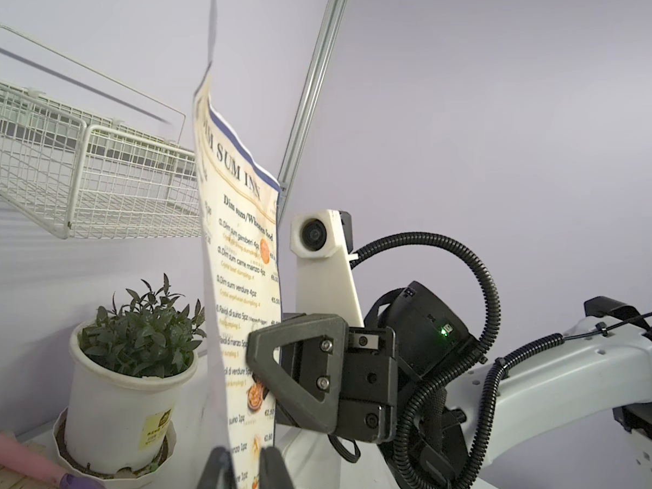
- Please tell me the depth of the sheet seen at column 240, row 254 as seen from the camera.
- 7.0 inches.
- The potted plant seen at column 127, row 389 — depth?
- 14.9 inches.
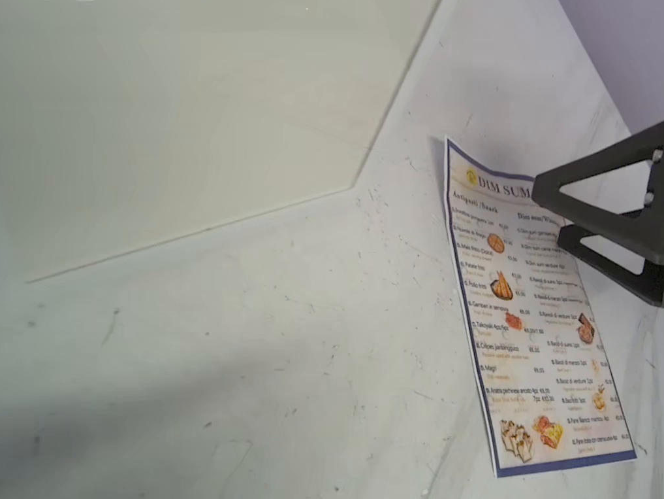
- Please tell me the depth of the empty white upright rack seen at column 169, row 63 as seen from the camera.
- 4.9 inches.
- Pixel column 314, row 171 — depth?
- 8.2 inches.
